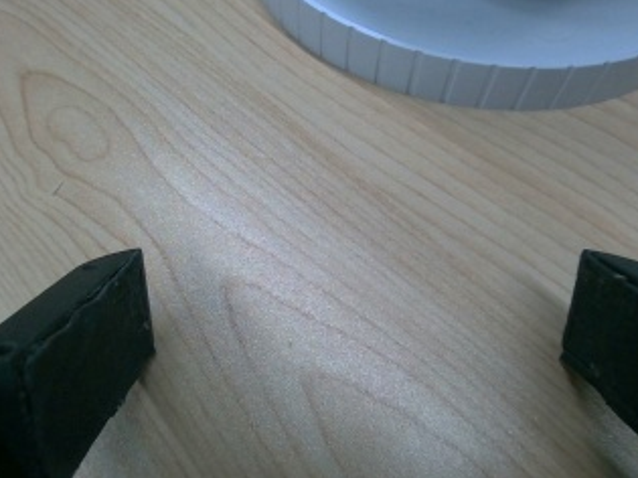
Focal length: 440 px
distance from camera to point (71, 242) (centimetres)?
Looking through the camera, point (71, 242) is about 10.8 cm away.
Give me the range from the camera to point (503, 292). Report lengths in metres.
Relative to the camera, point (503, 292) sits at a depth of 0.102 m.
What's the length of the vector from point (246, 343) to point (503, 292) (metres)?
The real-world distance between point (246, 343) and point (503, 292) is approximately 0.060 m.
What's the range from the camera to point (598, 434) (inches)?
The distance between the lens and point (598, 434) is 3.5 in.
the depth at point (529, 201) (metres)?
Point (529, 201) appears at a camera distance of 0.113 m.
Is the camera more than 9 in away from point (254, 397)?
no
